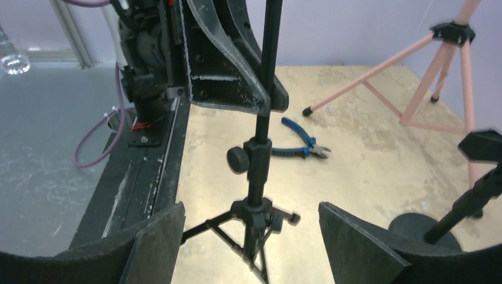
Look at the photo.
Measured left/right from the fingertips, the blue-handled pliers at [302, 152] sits 10.4cm right.
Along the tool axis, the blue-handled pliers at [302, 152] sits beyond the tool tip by 30.6cm.
